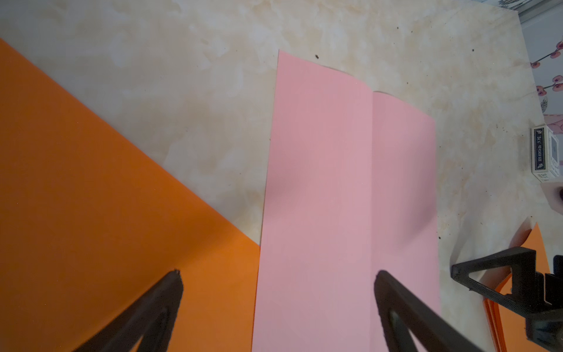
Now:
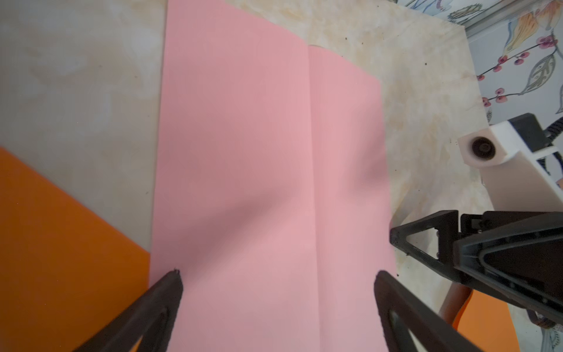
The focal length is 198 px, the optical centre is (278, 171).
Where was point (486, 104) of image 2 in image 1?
[541, 93]
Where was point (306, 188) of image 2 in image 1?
[364, 151]
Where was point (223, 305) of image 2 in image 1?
[306, 227]
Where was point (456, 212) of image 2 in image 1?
moved
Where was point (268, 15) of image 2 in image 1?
[336, 10]
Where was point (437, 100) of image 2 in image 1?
[484, 86]
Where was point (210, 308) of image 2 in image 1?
[298, 227]
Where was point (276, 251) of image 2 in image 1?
[342, 196]
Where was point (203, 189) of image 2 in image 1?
[293, 141]
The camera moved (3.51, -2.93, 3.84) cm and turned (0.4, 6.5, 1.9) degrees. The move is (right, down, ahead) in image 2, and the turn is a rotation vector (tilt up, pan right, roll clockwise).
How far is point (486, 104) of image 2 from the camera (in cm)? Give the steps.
Match in image 1: (541, 93)
Lens distortion: small
Without the rotation = (541, 93) rotated by (-0.4, -6.5, -1.9) degrees = (484, 97)
Shift in y = 97 - 104 = -7 px, too small to triangulate
Depth ≈ 50.1 cm
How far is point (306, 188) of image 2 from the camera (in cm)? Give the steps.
Match in image 1: (364, 151)
Lens distortion: small
Without the rotation = (364, 151) rotated by (-0.4, -6.5, -1.9) degrees = (338, 151)
Shift in y = 151 - 188 = -37 px
Pixels from centre = 151 - 171 = -20 px
Depth = (focal length · move down - pixels from centre · move ahead) / shift = (198 · (-2.93) - (-20) · 3.84) / (-37) = (-580.14 - (-76.8)) / (-37) = -503.34 / (-37) = 13.6 cm
